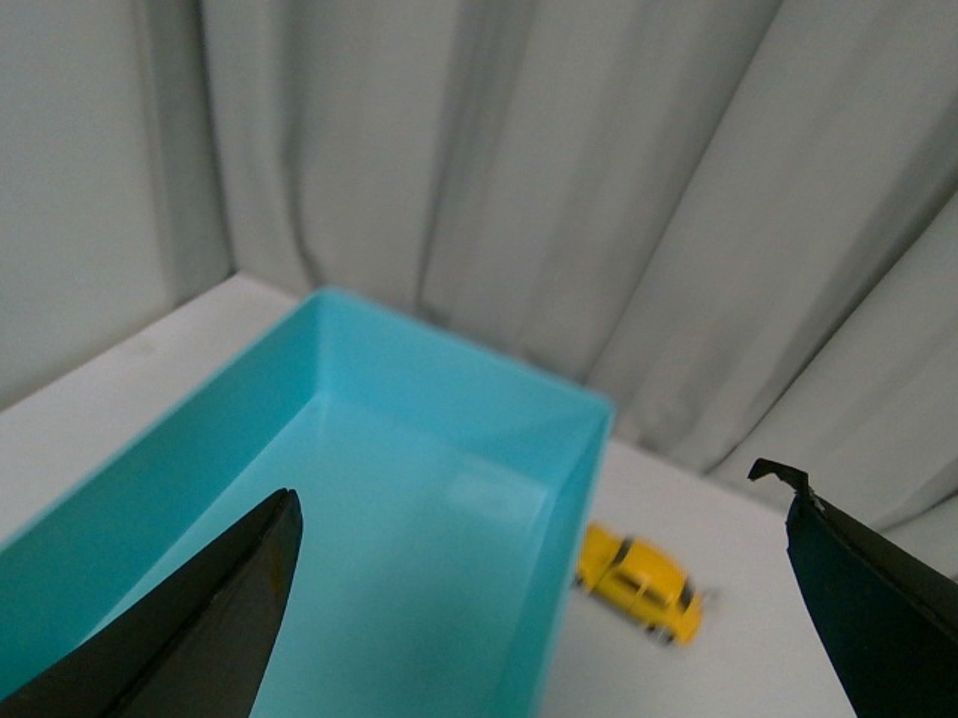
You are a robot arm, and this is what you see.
1. Compute the displacement from the fingertips to the toy in the end-effector frame. Report lengths in centimetres. Roughly is fine. Just the number. Count right and up and forward as positive.
(10, -26, 20)
